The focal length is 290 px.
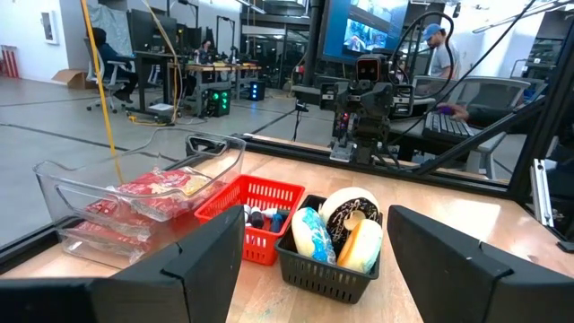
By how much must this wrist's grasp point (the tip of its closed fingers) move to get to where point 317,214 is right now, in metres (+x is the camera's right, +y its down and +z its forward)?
(0.024, 0.043, 0.248)

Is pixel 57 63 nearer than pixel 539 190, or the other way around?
pixel 539 190

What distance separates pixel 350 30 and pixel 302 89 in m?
0.301

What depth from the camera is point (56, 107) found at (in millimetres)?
4361

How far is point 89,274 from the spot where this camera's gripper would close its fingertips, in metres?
0.328

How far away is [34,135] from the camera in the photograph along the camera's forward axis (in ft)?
10.299

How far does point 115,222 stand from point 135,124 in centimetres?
418.9

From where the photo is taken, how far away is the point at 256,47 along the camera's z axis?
5108 mm

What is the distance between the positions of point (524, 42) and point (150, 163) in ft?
18.397

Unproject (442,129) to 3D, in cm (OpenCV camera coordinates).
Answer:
(46.3, -10.5, 87.4)

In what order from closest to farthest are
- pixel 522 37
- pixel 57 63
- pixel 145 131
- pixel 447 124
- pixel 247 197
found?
pixel 247 197
pixel 447 124
pixel 145 131
pixel 522 37
pixel 57 63

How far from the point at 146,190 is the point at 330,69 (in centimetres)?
99.6

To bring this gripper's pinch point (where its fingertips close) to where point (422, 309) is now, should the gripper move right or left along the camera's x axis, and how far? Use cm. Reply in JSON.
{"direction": "right", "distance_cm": 2.9}

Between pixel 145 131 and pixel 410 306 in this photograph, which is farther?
pixel 145 131

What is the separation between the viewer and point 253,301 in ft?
1.008

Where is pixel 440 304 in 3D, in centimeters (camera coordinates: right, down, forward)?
(4.0, 3.7, 7.6)

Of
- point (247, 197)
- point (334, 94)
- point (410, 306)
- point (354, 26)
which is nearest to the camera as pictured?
point (410, 306)

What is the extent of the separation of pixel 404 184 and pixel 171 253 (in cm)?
68.7

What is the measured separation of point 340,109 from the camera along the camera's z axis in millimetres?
566

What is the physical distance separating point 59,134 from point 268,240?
3.951m

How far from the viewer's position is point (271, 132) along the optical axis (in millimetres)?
3916

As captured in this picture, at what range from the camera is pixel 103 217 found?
36.1 cm

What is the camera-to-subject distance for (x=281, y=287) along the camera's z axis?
33.2 cm

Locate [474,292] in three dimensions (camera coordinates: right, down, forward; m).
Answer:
(0.041, 0.028, 0.064)

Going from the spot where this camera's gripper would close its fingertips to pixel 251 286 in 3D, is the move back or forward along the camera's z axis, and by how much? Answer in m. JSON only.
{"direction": "forward", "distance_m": 0.218}

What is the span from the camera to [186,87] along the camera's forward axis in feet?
15.463

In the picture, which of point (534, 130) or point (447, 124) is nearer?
point (534, 130)
